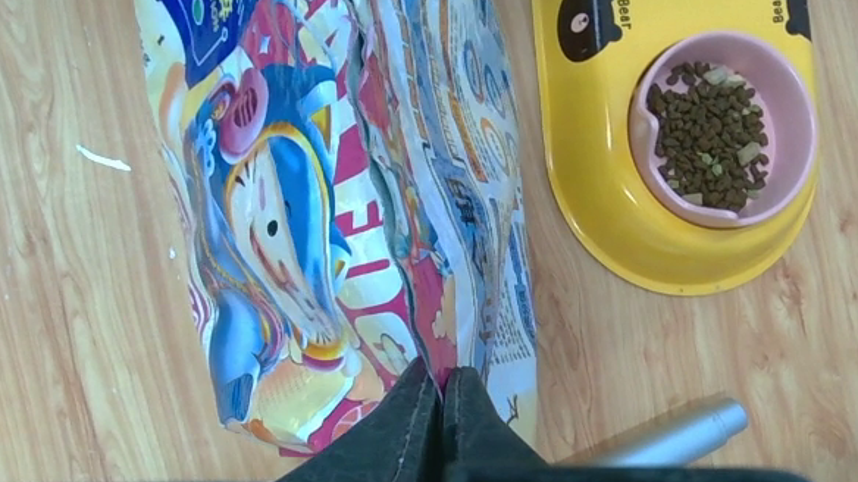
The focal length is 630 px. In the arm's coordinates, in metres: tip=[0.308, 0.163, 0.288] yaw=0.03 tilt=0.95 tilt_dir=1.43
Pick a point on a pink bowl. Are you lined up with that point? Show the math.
Pink bowl: at (733, 50)
Spot straight below the gripper: (372, 349)
Offset right in the picture ≈ 0.235 m
Offset up in the picture ≈ 0.196 m
Picture right, in the arm's axes = (cos(yaw), sin(yaw)) = (cos(0.03), sin(0.03)) = (1.000, 0.030)
Picture up, in the arm's axes = (-sin(yaw), cos(yaw)) = (-0.030, 1.000)
Move = offset right × picture right + offset up × picture up = 0.235 × (1.000, 0.030) + 0.196 × (-0.030, 1.000) = (0.229, 0.203) m
Target = tip + move = (0.308, 0.163) + (0.229, 0.203) = (0.537, 0.366) m
Length of the move = √(0.229² + 0.203²) = 0.306 m
Lined up (within 0.02 m)? 0.306 ≥ 0.02, so no
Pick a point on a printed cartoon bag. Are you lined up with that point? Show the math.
Printed cartoon bag: at (326, 55)
Spot straight below the gripper: (372, 349)
Offset right in the picture ≈ -0.027 m
Offset up in the picture ≈ 0.089 m
Picture right, in the arm's axes = (cos(yaw), sin(yaw)) = (cos(0.03), sin(0.03)) = (1.000, 0.030)
Picture up, in the arm's axes = (-sin(yaw), cos(yaw)) = (-0.030, 1.000)
Move = offset right × picture right + offset up × picture up = -0.027 × (1.000, 0.030) + 0.089 × (-0.030, 1.000) = (-0.030, 0.088) m
Target = tip + move = (0.308, 0.163) + (-0.030, 0.088) = (0.278, 0.251) m
Length of the move = √((-0.030)² + 0.088²) = 0.093 m
Lined up (within 0.02 m)? 0.093 ≥ 0.02, so no
